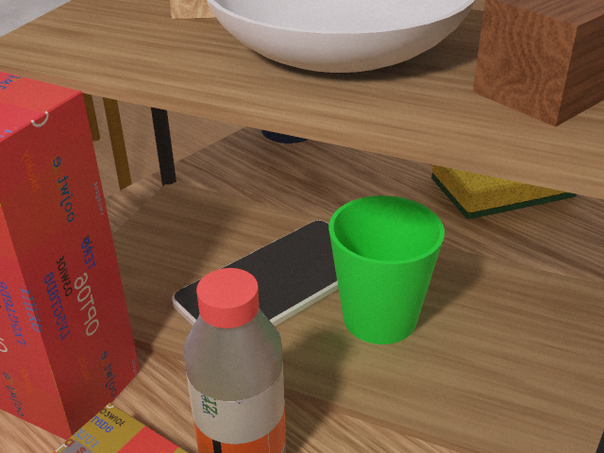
The bottle @ (235, 369) and the bowl @ (340, 17): which one is nearer to the camera? Answer in JSON.
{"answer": "bottle"}
Order the cup @ (381, 285) and the surface at (416, 53) by distance to the camera: which is closest? Answer in JSON.
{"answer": "surface at (416, 53)"}
Relative to the camera, is the surface at (136, 344) farther off than the surface at (243, 439)? Answer in JSON.
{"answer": true}
distance camera the surface at (179, 398)
Answer in centimetres. Answer in JSON.
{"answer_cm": 47.7}
Tell me the distance from the viewpoint to the surface at (480, 312). Answer in centimetres. Answer in JSON.
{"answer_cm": 52.8}
depth of the surface at (425, 83)
Answer in centimetres. Answer in JSON.
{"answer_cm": 39.0}
In this picture, how far from the camera is the surface at (221, 132) in centimetres? Answer in JSON.
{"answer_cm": 198.2}
